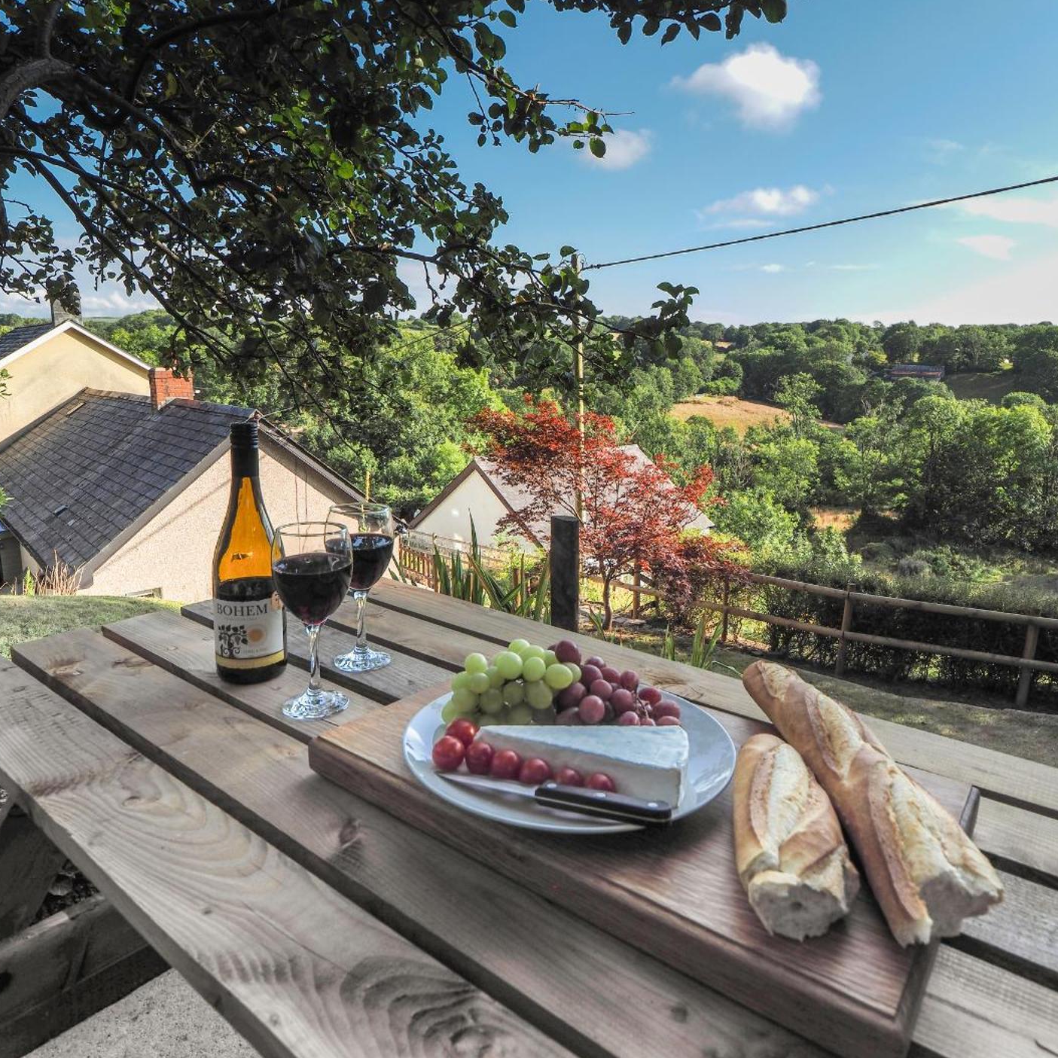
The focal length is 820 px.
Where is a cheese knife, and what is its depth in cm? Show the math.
Pixel: (573, 800)
Edges: (437, 775), (669, 815)
Apparent size = sqrt((669 - 437)^2 + (815 - 775)^2) = 235 px
True size ≈ 17.3 cm
Distance from the camera = focal length * true size / apparent size = 820 * 17.3 / 235 = 60.4 cm
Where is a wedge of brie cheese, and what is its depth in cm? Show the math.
Pixel: (606, 753)
Edges: (480, 730), (684, 768)
Apparent size = sqrt((684 - 480)^2 + (768 - 730)^2) = 208 px
True size ≈ 16.3 cm
Distance from the camera = focal length * true size / apparent size = 820 * 16.3 / 208 = 64.3 cm
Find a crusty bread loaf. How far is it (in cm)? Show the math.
Pixel: (882, 812)
Edges: (758, 661), (963, 917)
Apparent size = sqrt((963 - 758)^2 + (917 - 661)^2) = 328 px
True size ≈ 21.9 cm
Distance from the camera = focal length * true size / apparent size = 820 * 21.9 / 328 = 54.8 cm
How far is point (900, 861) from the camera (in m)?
0.524
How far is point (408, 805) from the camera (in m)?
0.685
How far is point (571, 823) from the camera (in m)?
0.606
